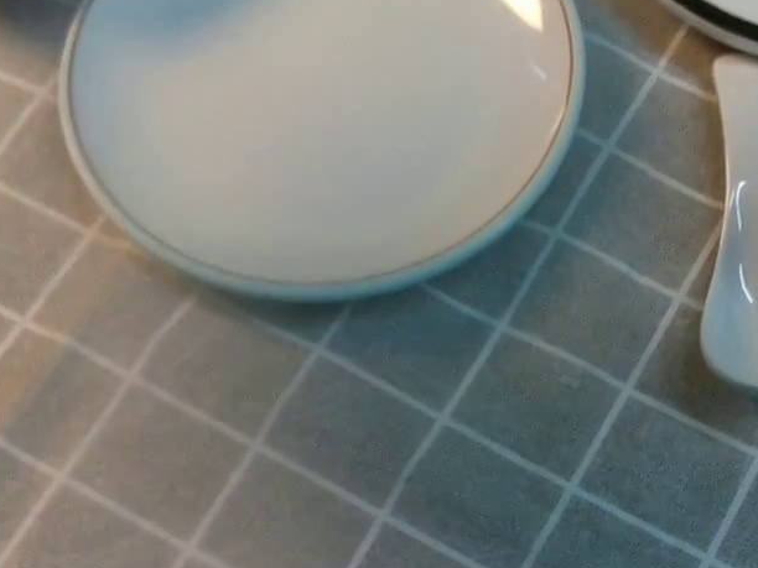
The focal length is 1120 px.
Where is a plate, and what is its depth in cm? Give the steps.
Pixel: (321, 110)
Endpoints: (65, 133), (571, 133)
Apparent span = 571 - 65 = 506 px
Physical span ~ 17.2 cm
Distance = focal length * physical span / apparent span = 1120 * 17.2 / 506 = 38.1 cm
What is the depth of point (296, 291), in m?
0.364
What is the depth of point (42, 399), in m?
0.372
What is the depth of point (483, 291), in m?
0.385
